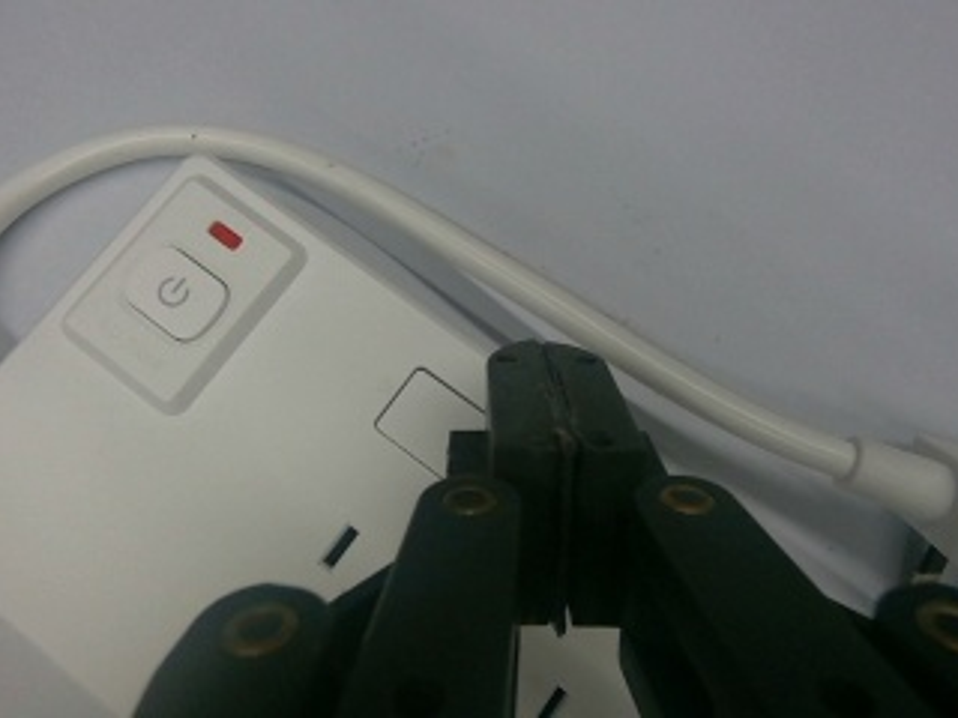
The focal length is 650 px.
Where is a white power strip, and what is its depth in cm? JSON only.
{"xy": [217, 411], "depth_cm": 11.3}
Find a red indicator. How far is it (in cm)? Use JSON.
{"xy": [217, 231], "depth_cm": 11.7}
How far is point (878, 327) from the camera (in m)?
0.141
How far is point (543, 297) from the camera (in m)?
0.124
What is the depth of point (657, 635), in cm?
6.7
